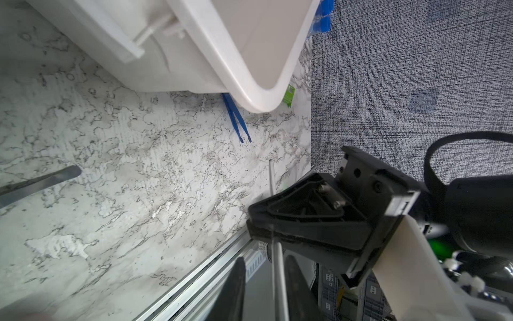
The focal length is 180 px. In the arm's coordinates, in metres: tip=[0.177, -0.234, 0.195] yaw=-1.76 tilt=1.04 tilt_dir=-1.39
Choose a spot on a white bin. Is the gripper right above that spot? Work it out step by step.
White bin: at (198, 46)
Spot straight below the gripper: (114, 201)
Error right in the picture ≈ -0.018 m (measured in the arm's xy plane; from this camera angle, the point appears right of the landing spot)
Error up in the picture ≈ 0.099 m
Picture right, in the arm's axes = (cos(yaw), sin(yaw)) = (cos(-1.76), sin(-1.76)) = (-0.188, -0.982)
Picture up, in the arm's axes = (-sin(yaw), cos(yaw)) = (0.982, -0.188)
Move = error right * picture right + error up * picture up = -0.018 * (-0.188, -0.982) + 0.099 * (0.982, -0.188) = (0.101, -0.001) m
Target = tip + move = (0.177, -0.234) + (0.101, -0.001) = (0.278, -0.235) m
Length of the move = sqrt(0.101^2 + (-0.001)^2) = 0.101 m
Lined up (within 0.02 m)? 0.101 >= 0.02, so no
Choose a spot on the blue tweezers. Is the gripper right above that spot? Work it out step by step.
Blue tweezers: at (230, 106)
Spot straight below the gripper: (114, 201)
Error right in the picture ≈ 0.174 m
Error up in the picture ≈ 0.113 m
Picture right, in the arm's axes = (cos(yaw), sin(yaw)) = (cos(-1.76), sin(-1.76)) = (-0.188, -0.982)
Picture up, in the arm's axes = (-sin(yaw), cos(yaw)) = (0.982, -0.188)
Move = error right * picture right + error up * picture up = 0.174 * (-0.188, -0.982) + 0.113 * (0.982, -0.188) = (0.078, -0.192) m
Target = tip + move = (0.177, -0.234) + (0.078, -0.192) = (0.255, -0.426) m
Length of the move = sqrt(0.078^2 + (-0.192)^2) = 0.207 m
Lined up (within 0.02 m)? 0.207 >= 0.02, so no
